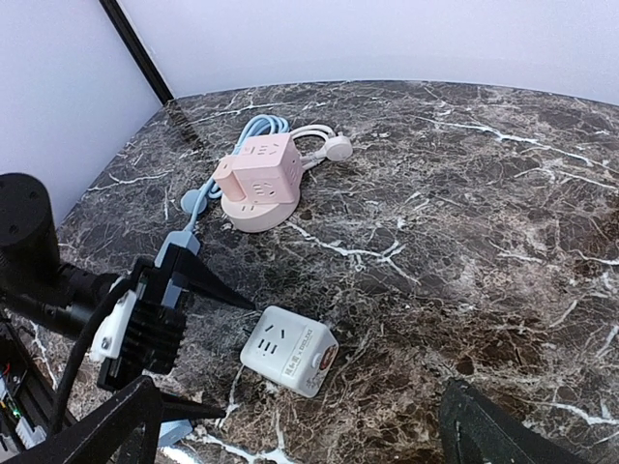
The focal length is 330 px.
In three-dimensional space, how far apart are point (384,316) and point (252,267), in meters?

0.162m

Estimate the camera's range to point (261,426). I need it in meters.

0.263m

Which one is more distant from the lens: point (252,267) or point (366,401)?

point (252,267)

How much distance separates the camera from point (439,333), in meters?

0.268m

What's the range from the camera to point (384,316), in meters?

0.296m

